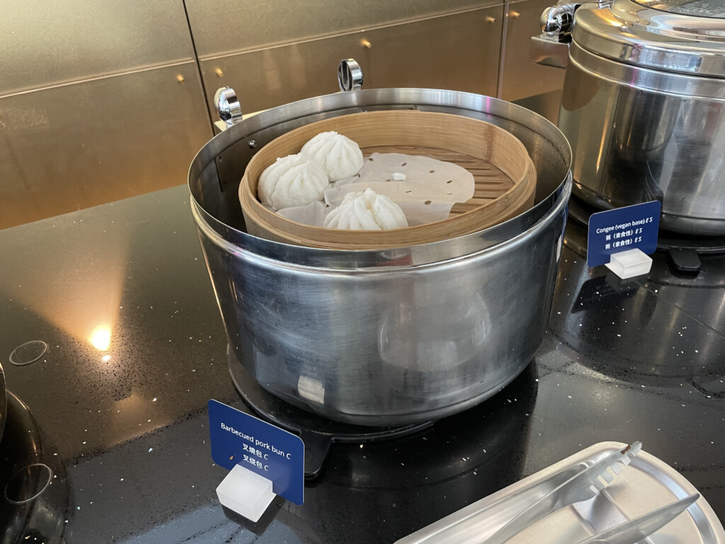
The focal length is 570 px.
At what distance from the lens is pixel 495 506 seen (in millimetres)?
546

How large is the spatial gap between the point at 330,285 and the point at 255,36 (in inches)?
76.0

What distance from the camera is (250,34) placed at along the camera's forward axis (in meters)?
2.13

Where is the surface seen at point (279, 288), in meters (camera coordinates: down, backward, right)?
(0.01, -0.49, -0.07)

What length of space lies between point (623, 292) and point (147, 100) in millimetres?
1858

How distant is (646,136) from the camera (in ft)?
2.64

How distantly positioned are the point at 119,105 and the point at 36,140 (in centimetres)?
31

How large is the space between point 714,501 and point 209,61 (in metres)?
2.06

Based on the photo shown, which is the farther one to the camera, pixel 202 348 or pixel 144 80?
pixel 144 80

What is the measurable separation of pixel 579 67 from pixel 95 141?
1818mm

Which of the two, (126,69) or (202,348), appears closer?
(202,348)

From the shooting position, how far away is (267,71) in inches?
87.9

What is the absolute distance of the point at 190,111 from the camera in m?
2.21

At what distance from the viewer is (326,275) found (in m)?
0.47

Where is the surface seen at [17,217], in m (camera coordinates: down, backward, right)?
(-0.21, -2.15, -1.29)

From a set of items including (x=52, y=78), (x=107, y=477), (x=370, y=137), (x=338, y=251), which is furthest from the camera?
(x=52, y=78)

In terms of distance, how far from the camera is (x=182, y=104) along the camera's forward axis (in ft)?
7.13

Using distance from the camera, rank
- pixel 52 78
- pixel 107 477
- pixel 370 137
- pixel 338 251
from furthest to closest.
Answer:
pixel 52 78 > pixel 370 137 > pixel 107 477 > pixel 338 251

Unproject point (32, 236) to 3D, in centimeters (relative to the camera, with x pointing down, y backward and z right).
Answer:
(-6, -101, -58)

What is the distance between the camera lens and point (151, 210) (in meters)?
1.07

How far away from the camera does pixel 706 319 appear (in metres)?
0.76

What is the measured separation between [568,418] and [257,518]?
350 mm

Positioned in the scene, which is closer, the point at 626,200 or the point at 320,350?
the point at 320,350
